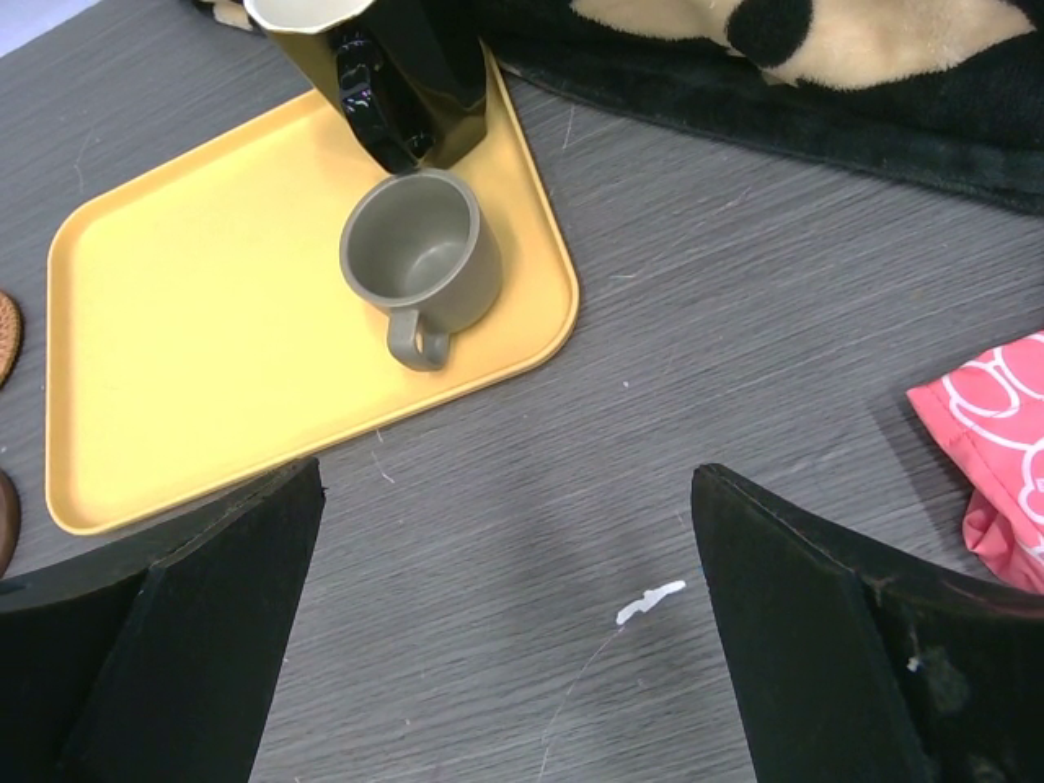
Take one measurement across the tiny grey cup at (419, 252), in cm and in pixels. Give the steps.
Actual size: about 7.4 cm
Opposite edges: (378, 186), (466, 328)
Size in the image = sqrt((466 - 378)^2 + (328 - 186)^2) = 167 px
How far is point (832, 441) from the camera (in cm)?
25.3
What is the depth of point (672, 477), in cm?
26.6
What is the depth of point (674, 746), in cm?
23.7
